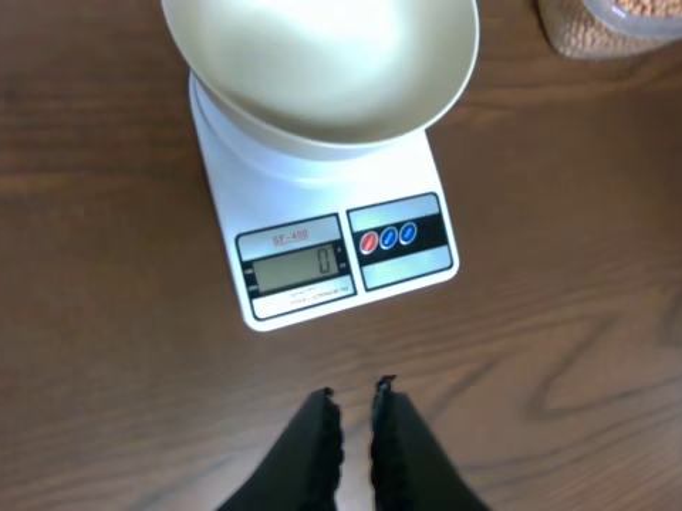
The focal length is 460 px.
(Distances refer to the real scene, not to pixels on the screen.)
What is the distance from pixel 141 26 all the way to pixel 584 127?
35.6cm

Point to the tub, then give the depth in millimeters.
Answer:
[641,26], 328 millimeters

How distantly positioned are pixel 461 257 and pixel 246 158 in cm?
16.9

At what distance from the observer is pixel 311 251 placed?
29.7 cm

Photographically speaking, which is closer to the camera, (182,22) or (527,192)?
(182,22)

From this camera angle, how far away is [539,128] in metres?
0.377

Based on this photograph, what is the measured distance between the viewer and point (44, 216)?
284 mm

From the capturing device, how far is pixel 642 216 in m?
0.386

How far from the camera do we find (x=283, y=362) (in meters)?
0.299

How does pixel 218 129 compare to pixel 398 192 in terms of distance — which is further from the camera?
pixel 398 192

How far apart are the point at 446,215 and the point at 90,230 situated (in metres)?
0.231

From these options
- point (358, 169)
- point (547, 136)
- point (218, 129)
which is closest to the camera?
point (218, 129)

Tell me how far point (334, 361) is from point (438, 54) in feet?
0.674

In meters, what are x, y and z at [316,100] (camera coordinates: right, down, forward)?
(-0.016, -0.100, 0.297)

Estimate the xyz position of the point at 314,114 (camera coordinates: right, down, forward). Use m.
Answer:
(-0.016, -0.090, 0.295)

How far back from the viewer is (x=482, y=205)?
0.352 metres

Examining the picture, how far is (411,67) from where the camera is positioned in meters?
0.302

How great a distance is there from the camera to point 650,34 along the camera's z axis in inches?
13.21
